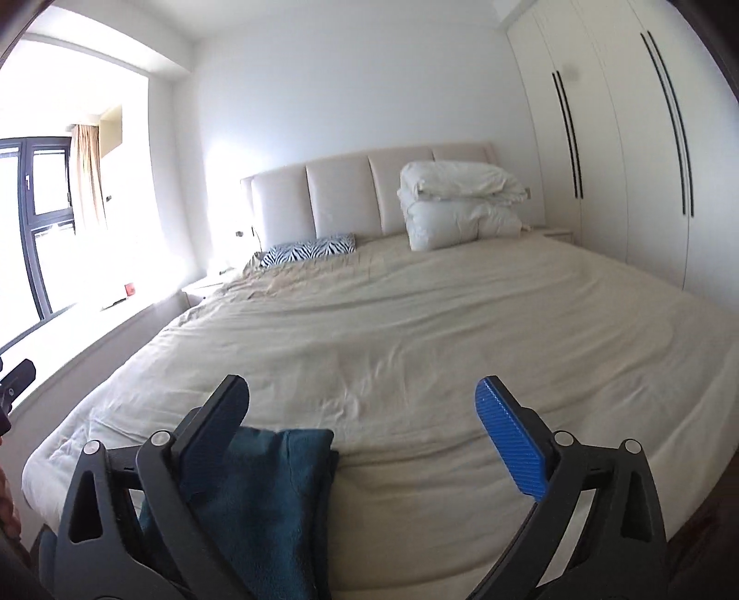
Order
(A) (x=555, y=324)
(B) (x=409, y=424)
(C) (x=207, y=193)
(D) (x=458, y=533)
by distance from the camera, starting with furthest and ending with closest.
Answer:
1. (C) (x=207, y=193)
2. (A) (x=555, y=324)
3. (B) (x=409, y=424)
4. (D) (x=458, y=533)

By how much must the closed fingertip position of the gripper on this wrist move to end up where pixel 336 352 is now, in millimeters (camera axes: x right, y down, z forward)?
(-60, 76, 460)

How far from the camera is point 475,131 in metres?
1.79

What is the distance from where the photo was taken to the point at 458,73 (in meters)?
1.63

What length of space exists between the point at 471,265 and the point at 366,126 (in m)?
1.45

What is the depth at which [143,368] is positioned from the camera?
1.951ft

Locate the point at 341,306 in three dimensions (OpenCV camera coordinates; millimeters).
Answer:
(-69, 23, 839)

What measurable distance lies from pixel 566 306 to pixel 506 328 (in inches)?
7.75

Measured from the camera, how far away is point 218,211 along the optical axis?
81.44 inches

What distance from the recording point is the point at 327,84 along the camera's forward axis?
1702 millimetres

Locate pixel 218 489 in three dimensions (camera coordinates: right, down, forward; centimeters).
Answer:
(-16.6, 21.8, 24.1)

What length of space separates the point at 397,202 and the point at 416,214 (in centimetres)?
50.9

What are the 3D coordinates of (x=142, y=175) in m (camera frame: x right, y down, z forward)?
(-1.778, -0.986, 1.611)

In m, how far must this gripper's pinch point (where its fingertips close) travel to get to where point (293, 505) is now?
0.21

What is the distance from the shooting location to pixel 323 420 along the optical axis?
0.41 meters

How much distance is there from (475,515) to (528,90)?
268.0 cm

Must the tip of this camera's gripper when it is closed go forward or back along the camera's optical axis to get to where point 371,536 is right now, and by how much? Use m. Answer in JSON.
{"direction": "forward", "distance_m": 0.086}

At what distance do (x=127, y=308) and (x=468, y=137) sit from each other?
281.5 centimetres

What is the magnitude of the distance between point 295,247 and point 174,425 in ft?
4.78

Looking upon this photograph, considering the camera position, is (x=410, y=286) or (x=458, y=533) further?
(x=410, y=286)

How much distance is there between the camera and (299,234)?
1.91m

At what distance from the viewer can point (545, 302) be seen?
61.7cm

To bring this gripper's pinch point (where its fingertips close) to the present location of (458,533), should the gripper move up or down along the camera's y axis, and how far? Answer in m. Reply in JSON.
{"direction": "down", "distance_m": 0.196}

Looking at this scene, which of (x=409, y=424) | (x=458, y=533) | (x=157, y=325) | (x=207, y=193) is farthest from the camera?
(x=207, y=193)

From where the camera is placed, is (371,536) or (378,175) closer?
(371,536)

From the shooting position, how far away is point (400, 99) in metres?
1.73

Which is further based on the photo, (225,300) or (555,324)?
(225,300)
